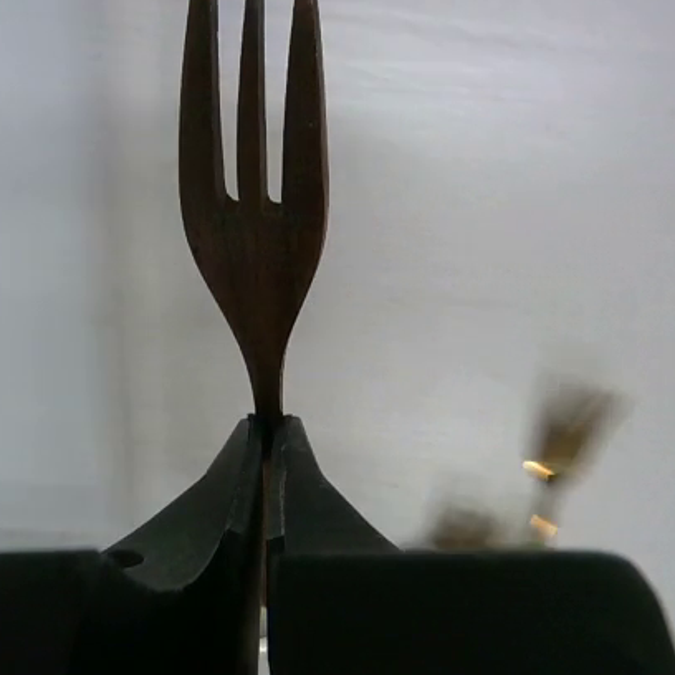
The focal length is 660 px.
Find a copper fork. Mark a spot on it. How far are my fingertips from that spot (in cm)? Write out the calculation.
Where the fingertips would meet: at (273, 432), depth ≈ 14.9 cm
Copper fork: at (253, 244), depth ≈ 12.5 cm
Ahead = object depth - fingertip depth = 12.5 - 14.9 = -2.4 cm
Right of the fingertips ≈ -0.3 cm
Down from the fingertips ≈ -3.9 cm
Distance = √(ahead² + right² + down²) = √((-2.4)² + (-0.3)² + (-3.9)²) = 4.6 cm
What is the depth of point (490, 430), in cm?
27.8
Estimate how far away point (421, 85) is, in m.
0.233
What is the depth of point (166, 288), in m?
0.256
